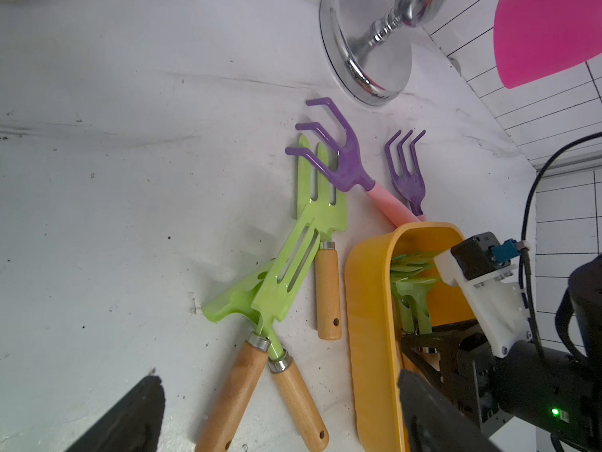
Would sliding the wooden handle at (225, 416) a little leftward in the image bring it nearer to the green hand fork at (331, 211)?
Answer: No.
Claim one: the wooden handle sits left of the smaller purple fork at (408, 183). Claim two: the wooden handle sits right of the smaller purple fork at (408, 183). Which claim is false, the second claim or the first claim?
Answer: The second claim.
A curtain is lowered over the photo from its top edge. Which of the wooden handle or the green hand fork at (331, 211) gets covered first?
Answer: The green hand fork.
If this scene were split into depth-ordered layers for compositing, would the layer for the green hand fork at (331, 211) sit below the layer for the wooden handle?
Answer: Yes.
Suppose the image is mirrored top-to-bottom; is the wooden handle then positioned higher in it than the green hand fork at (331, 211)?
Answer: Yes.
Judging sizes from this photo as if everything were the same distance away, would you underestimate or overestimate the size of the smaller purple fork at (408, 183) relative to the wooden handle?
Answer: Underestimate.
